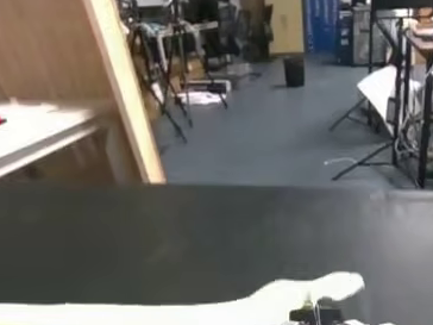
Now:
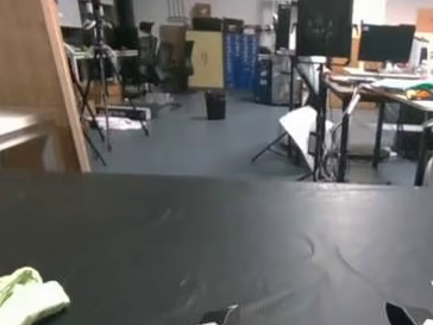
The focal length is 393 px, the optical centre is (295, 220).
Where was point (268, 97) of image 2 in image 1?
[349, 57]
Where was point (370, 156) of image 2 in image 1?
out of view
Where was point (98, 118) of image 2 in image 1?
[180, 94]
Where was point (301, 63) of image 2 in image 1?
[381, 19]
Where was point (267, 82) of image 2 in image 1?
[348, 42]
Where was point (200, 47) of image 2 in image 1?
[279, 10]
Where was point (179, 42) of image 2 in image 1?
[258, 8]
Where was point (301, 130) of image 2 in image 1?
[380, 96]
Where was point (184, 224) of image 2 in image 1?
[184, 264]
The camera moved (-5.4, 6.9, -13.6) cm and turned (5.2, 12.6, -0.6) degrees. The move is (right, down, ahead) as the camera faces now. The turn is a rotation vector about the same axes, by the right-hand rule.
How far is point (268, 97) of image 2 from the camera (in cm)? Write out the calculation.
In image 1: (349, 57)
Lens distortion: small
Without the rotation = (349, 57) rotated by (-5.2, -12.6, 0.6) degrees = (263, 98)
Shift in x = 263 - 268 = -5 px, too small to triangulate
Depth ≈ 648.2 cm
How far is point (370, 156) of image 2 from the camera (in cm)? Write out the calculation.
In image 1: out of view, so can't triangulate
Depth ≈ 368.1 cm
